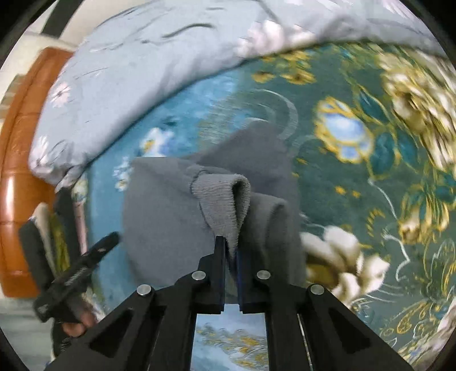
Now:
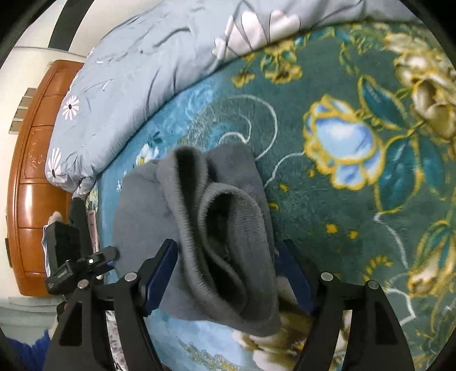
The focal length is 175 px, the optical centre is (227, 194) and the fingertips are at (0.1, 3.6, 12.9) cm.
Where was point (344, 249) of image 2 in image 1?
[350, 204]
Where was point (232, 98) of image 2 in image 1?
[253, 91]
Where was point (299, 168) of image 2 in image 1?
[313, 147]
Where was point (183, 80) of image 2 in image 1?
[204, 70]
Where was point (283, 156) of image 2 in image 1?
[299, 138]
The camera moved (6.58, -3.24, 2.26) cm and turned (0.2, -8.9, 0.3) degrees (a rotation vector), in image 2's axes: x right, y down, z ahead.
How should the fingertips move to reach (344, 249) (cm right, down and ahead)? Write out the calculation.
In image 1: (350, 204)
Lens distortion: too large to triangulate
Depth by eye ~ 11.4 cm
Right of the camera ~ 9.5 cm
Down from the camera ~ 4.4 cm
From the fingertips = (right, down, depth) - fingertips = (9.5, 4.4, 11.4) - (0.1, 3.6, 12.9) = (9.4, 0.8, -1.5) cm
Is that point where the fingertips would close? no
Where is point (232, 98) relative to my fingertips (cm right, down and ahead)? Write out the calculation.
In image 1: (253, 91)
Lens distortion: too large to triangulate
Depth by eye ~ 19.2 cm
Right of the camera ~ 0.6 cm
Down from the camera ~ -11.9 cm
From the fingertips = (right, down, depth) - fingertips = (0.6, -11.9, 19.2) - (0.1, 3.6, 12.9) = (0.5, -15.5, 6.3) cm
Is that point where the fingertips would close? no
